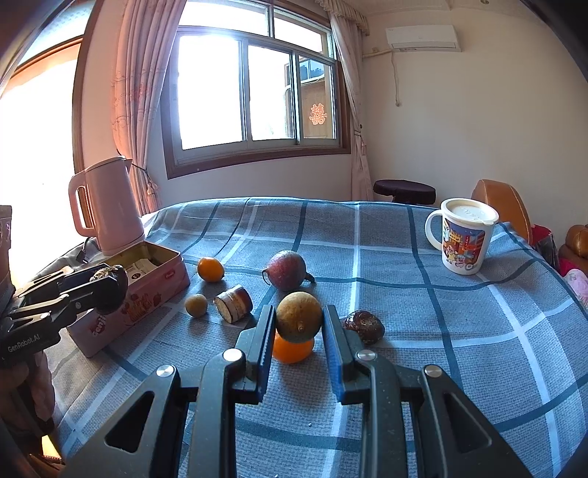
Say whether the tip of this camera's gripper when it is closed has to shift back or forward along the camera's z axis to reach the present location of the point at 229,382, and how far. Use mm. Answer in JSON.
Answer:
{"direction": "back", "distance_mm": 63}

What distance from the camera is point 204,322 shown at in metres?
0.235

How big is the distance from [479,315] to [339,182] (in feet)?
7.263

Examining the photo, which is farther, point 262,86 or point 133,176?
point 262,86

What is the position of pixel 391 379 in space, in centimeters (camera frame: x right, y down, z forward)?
(3.2, 4.3, 6.3)

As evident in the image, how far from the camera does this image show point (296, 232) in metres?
0.422

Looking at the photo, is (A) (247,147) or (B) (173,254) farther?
(A) (247,147)

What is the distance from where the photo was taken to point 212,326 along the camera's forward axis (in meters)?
0.230

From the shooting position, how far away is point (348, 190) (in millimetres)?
2403

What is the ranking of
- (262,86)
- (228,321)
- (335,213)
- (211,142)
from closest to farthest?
(228,321), (335,213), (211,142), (262,86)

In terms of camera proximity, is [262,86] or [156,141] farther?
[262,86]

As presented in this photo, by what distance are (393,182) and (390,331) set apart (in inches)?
84.40

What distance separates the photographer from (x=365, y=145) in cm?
218.3

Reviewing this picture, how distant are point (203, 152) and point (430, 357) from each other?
150.1 cm

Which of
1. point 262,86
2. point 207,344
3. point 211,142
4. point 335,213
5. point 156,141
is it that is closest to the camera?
point 207,344

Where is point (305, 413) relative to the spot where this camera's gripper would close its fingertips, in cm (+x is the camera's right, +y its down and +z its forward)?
(0.6, 8.5, 1.1)

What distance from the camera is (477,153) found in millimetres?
1499

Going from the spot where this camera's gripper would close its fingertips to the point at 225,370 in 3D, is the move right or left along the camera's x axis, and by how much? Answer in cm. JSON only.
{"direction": "left", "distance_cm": 2.6}

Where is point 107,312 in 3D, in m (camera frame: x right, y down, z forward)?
(-0.151, 0.047, 0.128)

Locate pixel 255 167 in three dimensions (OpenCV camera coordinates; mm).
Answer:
(-288, -610, 1514)

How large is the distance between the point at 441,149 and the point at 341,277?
2.309m

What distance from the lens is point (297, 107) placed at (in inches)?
65.19

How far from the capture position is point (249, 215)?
46.7cm

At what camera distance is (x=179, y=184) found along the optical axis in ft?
3.811

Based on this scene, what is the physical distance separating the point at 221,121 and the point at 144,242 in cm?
132.1

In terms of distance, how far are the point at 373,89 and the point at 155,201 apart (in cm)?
247.4

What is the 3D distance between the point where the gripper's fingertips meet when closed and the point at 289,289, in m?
0.146
